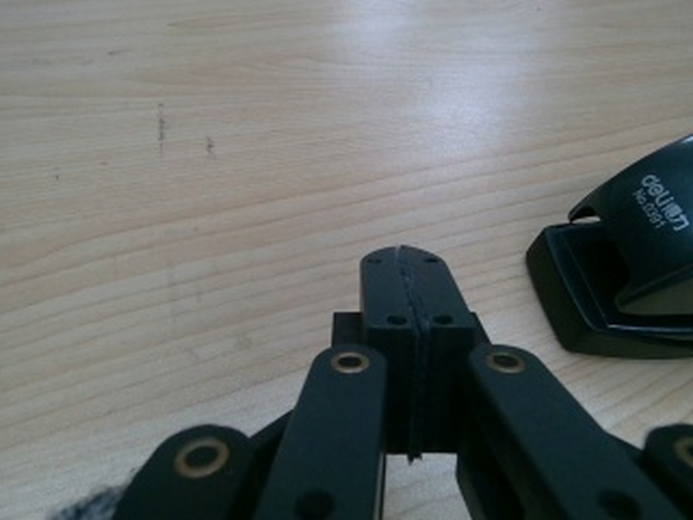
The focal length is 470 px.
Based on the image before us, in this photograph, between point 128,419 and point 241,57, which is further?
point 241,57

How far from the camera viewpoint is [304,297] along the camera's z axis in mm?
167

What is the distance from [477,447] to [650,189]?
10.6 centimetres

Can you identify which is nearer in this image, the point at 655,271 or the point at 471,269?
the point at 655,271

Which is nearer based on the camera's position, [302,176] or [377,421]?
[377,421]

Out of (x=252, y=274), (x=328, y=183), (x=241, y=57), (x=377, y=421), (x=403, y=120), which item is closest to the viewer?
(x=377, y=421)

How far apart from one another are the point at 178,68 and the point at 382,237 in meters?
0.155

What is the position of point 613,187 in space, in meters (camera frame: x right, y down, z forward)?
(0.084, -0.023, 0.146)

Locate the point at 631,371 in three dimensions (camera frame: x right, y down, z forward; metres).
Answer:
(0.095, 0.037, 0.154)

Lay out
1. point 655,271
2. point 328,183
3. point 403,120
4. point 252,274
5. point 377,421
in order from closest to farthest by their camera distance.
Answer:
point 377,421 → point 655,271 → point 252,274 → point 328,183 → point 403,120

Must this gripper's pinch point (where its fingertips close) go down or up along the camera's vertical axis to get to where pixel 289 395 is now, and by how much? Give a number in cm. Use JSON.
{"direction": "down", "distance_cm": 3.4}

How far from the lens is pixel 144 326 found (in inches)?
6.18

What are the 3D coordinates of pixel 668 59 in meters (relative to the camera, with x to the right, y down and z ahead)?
(0.198, -0.123, 0.285)

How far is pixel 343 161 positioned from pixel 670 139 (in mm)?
168

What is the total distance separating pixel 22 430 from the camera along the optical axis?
0.442ft

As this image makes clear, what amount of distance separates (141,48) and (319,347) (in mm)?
211

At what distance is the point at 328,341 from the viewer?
156 mm

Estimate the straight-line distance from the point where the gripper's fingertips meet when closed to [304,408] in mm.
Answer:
54

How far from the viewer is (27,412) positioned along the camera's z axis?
138mm

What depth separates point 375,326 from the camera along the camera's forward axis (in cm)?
8.1

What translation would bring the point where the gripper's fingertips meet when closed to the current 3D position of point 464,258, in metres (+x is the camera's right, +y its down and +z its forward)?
(0.035, -0.008, 0.068)

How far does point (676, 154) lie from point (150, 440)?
174 millimetres

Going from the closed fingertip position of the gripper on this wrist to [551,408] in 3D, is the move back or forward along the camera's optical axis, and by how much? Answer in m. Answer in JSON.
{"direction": "back", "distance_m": 0.051}

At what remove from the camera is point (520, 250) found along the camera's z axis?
185mm

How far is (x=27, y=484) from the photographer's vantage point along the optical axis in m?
0.126

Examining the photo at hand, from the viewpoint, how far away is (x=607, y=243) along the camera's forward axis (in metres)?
0.164

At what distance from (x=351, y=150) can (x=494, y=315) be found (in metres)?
0.100
